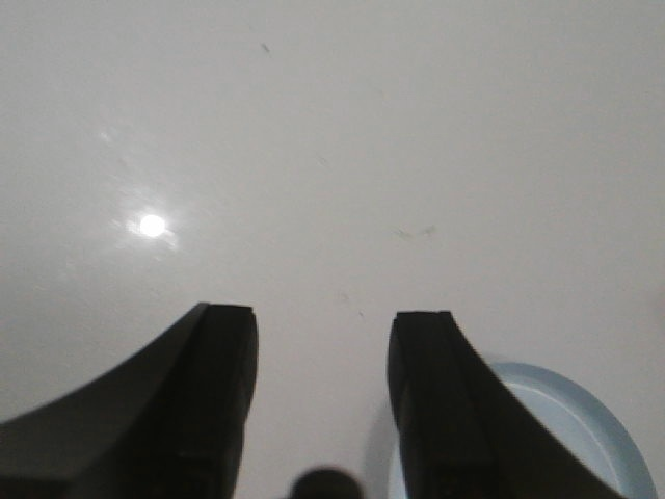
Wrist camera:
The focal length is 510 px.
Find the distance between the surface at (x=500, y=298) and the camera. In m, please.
0.411m
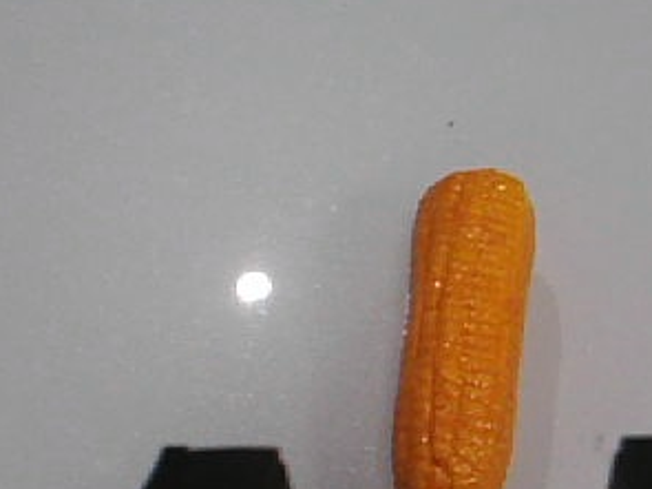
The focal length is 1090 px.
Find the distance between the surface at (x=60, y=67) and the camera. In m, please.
0.489m
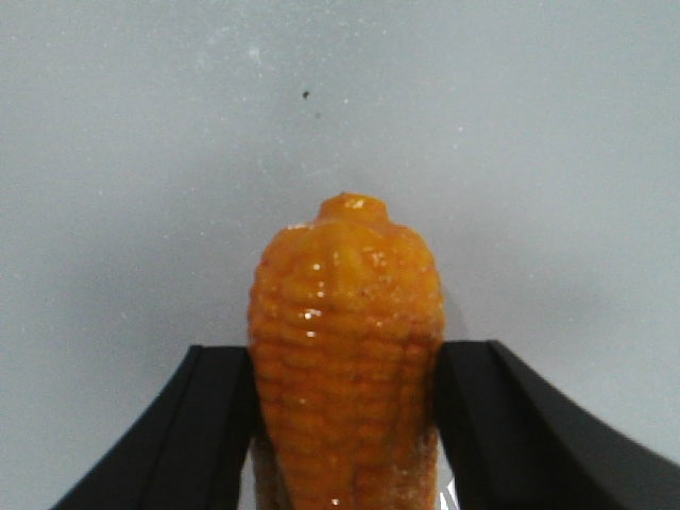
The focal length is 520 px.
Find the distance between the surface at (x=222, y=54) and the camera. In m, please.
0.155m
